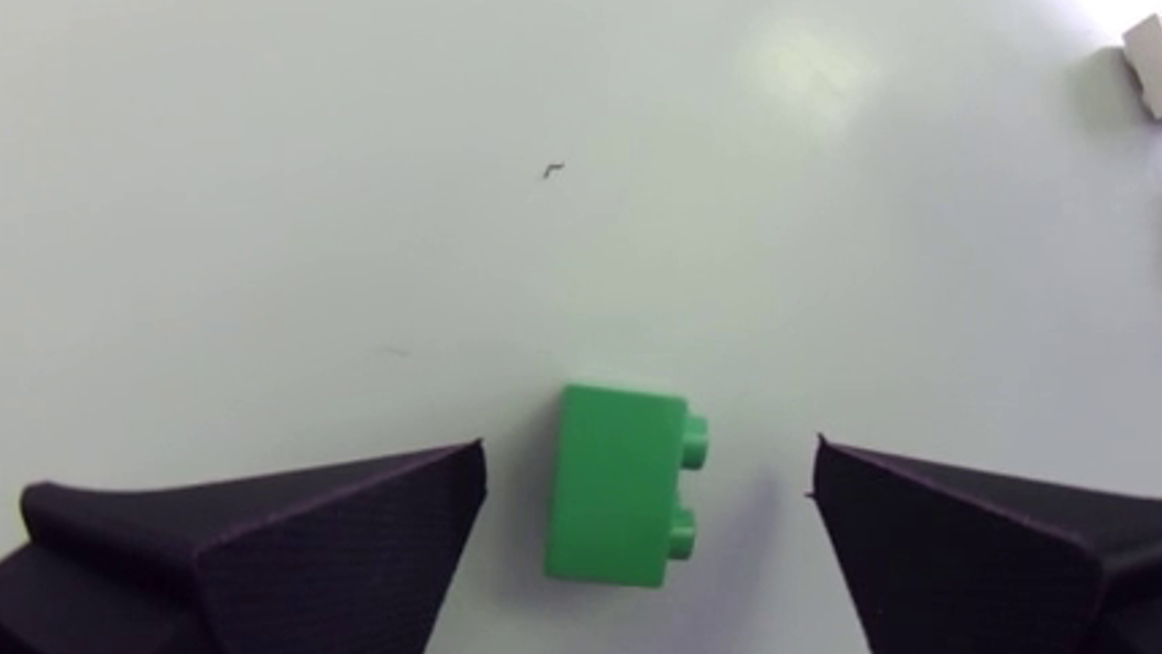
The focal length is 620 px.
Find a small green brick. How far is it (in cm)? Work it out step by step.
Pixel: (614, 485)
Edge pixels: (552, 479), (679, 493)
Size in pixels = √((679 − 552)² + (493 − 479)²) = 128 px
Actual size ≈ 2.0 cm
Depth = focal length × actual size / size in pixels = 620 × 2.0 / 128 = 9.7 cm
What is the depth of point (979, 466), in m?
0.128
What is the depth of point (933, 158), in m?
0.135
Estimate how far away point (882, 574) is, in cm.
8.3
